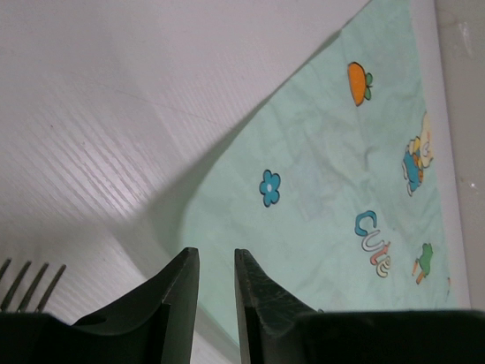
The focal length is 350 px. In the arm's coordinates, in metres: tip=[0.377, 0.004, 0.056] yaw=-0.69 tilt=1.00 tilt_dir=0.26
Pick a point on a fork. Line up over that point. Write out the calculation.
Fork: at (29, 292)
Going straight down, the gripper lands at: (157, 239)
Error right in the picture ≈ -0.062 m
Error up in the picture ≈ -0.015 m
Picture right, in the arm's axes = (cos(yaw), sin(yaw)) = (cos(-0.69), sin(-0.69)) = (0.771, -0.637)
Picture up, in the arm's axes = (-sin(yaw), cos(yaw)) = (0.637, 0.771)
Move = error right · picture right + error up · picture up = -0.062 · (0.771, -0.637) + (-0.015) · (0.637, 0.771) = (-0.057, 0.028) m
New position = tip + move = (0.377, 0.004) + (-0.057, 0.028) = (0.320, 0.032) m
Length of the move = √((-0.057)² + 0.028²) = 0.064 m
Already lined up (within 0.02 m)? 0.064 ≥ 0.02, so no
